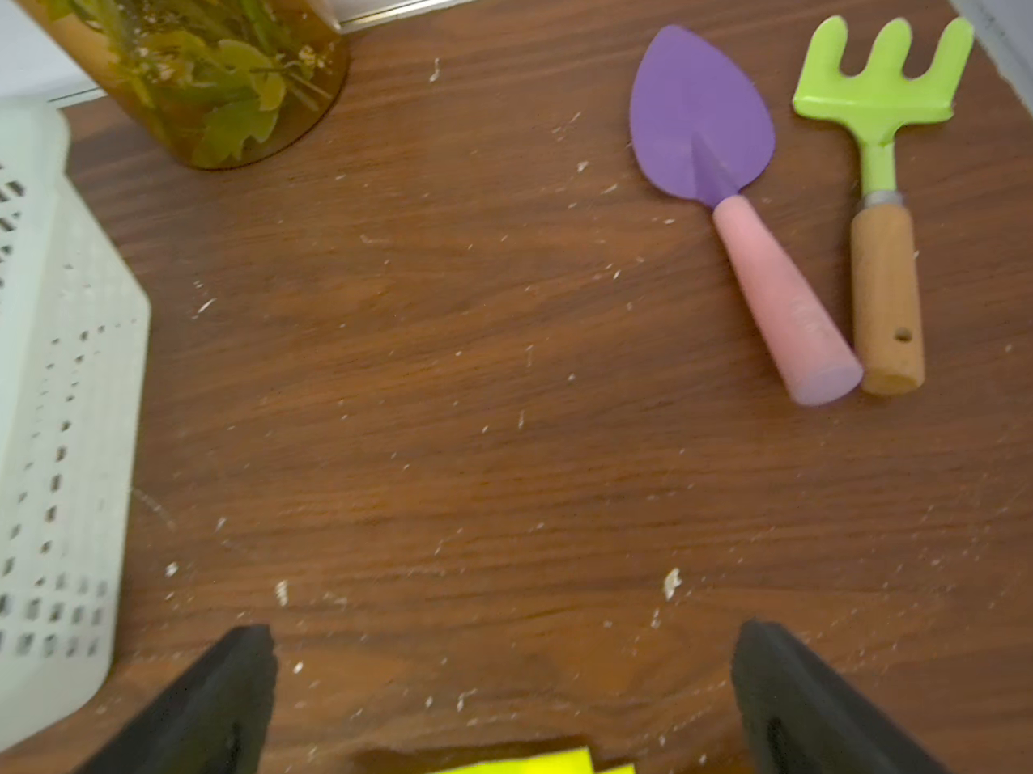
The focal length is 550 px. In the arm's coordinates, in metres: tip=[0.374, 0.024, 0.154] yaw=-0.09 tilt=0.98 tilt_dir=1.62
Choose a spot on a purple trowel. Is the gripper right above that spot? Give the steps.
Purple trowel: at (703, 112)
Where the gripper would land: (553, 669)
Gap right in the image ≈ 0.097 m
Gap up in the image ≈ 0.249 m
Image right, in the arm's axes = (cos(yaw), sin(yaw)) = (cos(-0.09), sin(-0.09)) = (0.996, -0.090)
Image up, in the arm's axes = (-sin(yaw), cos(yaw)) = (0.090, 0.996)
Move = gap right * image right + gap up * image up = 0.097 * (0.996, -0.090) + 0.249 * (0.090, 0.996) = (0.119, 0.239) m
Goal = tip + move = (0.374, 0.024) + (0.119, 0.239) = (0.493, 0.263) m
Length of the move = sqrt(0.119^2 + 0.239^2) = 0.267 m
Lined up (within 0.02 m)? 0.267 >= 0.02, so no
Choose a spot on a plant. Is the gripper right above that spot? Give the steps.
Plant: at (185, 30)
Where the gripper would land: (553, 669)
Gap right in the image ≈ -0.168 m
Gap up in the image ≈ 0.271 m
Image right, in the arm's axes = (cos(yaw), sin(yaw)) = (cos(-0.09), sin(-0.09)) = (0.996, -0.090)
Image up, in the arm's axes = (-sin(yaw), cos(yaw)) = (0.090, 0.996)
Move = gap right * image right + gap up * image up = -0.168 * (0.996, -0.090) + 0.271 * (0.090, 0.996) = (-0.143, 0.285) m
Goal = tip + move = (0.374, 0.024) + (-0.143, 0.285) = (0.231, 0.309) m
Length of the move = sqrt((-0.143)^2 + 0.285^2) = 0.319 m
Lined up (within 0.02 m)? 0.319 >= 0.02, so no
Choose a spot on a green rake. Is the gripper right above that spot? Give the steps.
Green rake: at (882, 80)
Where the gripper would land: (553, 669)
Gap right in the image ≈ 0.178 m
Gap up in the image ≈ 0.241 m
Image right, in the arm's axes = (cos(yaw), sin(yaw)) = (cos(-0.09), sin(-0.09)) = (0.996, -0.090)
Image up, in the arm's axes = (-sin(yaw), cos(yaw)) = (0.090, 0.996)
Move = gap right * image right + gap up * image up = 0.178 * (0.996, -0.090) + 0.241 * (0.090, 0.996) = (0.199, 0.224) m
Goal = tip + move = (0.374, 0.024) + (0.199, 0.224) = (0.573, 0.248) m
Length of the move = sqrt(0.199^2 + 0.224^2) = 0.300 m
Lined up (within 0.02 m)? 0.300 >= 0.02, so no
